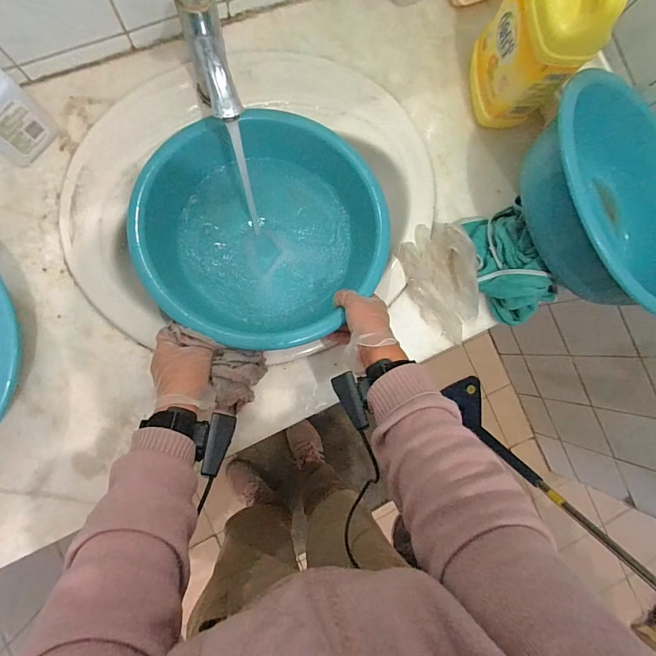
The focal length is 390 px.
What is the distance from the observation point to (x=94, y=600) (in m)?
0.29

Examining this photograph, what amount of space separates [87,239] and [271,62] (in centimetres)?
38.9

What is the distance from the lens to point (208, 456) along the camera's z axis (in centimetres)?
43.6

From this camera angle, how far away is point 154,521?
0.34 metres

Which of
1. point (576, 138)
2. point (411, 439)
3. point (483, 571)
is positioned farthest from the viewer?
point (576, 138)

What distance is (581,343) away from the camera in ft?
3.39

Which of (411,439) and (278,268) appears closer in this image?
(411,439)

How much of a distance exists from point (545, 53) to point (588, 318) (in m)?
0.69

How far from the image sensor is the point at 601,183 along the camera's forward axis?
0.69 m

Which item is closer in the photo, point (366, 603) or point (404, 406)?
point (366, 603)

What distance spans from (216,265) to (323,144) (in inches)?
9.90

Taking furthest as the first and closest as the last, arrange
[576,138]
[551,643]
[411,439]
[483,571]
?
[576,138] → [411,439] → [483,571] → [551,643]

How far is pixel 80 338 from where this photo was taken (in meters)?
0.54

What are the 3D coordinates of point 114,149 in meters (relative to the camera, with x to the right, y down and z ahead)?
(-0.306, -0.256, 0.554)

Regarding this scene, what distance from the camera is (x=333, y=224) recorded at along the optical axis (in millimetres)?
640

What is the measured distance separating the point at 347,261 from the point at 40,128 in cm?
46.6

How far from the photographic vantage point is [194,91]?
22.59 inches

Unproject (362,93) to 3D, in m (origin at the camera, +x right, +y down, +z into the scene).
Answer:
(0.057, -0.383, 0.630)

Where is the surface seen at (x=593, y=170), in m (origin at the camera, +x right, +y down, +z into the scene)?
(0.478, -0.284, 0.697)

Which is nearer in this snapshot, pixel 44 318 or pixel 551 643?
pixel 551 643

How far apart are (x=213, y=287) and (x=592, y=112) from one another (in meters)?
0.73

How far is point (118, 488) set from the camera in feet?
1.17

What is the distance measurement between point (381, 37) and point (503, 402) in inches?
49.50
